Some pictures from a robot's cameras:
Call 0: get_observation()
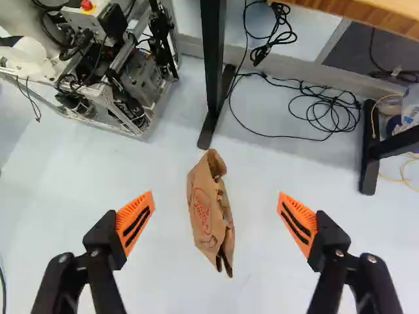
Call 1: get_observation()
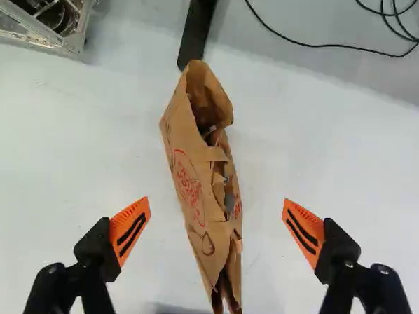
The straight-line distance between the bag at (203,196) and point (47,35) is 49.8 centimetres.
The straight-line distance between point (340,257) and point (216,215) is 16.4 centimetres.
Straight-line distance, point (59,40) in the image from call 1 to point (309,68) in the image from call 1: 67.8 centimetres.
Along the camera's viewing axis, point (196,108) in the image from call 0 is 92.8 centimetres out.
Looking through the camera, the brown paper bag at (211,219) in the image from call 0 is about 51.6 centimetres away.
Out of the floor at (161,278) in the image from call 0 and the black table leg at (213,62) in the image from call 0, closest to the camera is the black table leg.
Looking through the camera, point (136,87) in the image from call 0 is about 67.2 centimetres away.
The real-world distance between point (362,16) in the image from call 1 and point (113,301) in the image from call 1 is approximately 128.8 centimetres.
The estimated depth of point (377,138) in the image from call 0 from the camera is 83.5 centimetres.
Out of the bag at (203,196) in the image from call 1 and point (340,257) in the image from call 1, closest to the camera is point (340,257) in the image from call 1.
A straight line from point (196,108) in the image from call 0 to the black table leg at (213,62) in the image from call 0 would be 44.1 centimetres long.
